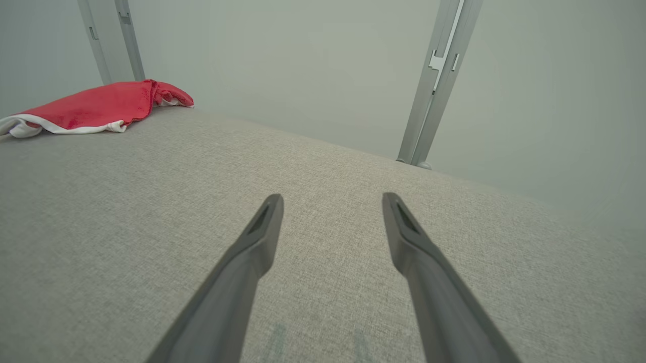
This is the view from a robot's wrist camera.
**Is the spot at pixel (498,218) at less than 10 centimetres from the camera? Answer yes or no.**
No.

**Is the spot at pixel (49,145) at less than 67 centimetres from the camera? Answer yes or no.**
Yes.

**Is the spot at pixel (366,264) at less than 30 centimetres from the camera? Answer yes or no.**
Yes.

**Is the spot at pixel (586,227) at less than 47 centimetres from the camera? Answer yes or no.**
Yes.

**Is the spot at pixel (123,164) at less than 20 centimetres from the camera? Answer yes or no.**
No.

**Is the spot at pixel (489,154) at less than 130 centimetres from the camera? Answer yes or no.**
Yes.

